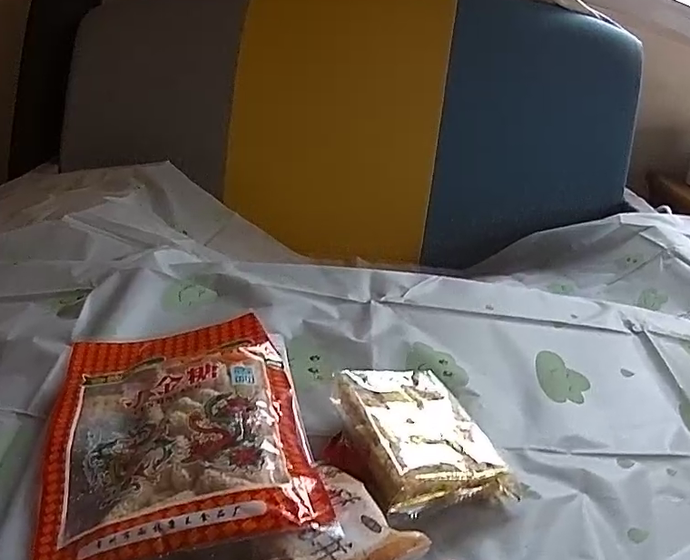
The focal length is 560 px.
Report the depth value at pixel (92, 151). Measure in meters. 1.023 meters
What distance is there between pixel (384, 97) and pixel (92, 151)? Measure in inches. 22.3 inches
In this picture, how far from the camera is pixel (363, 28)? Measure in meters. 0.950 meters
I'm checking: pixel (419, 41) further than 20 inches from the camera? yes
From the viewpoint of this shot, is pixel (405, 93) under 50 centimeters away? no
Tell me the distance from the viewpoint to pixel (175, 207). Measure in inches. 33.2 inches
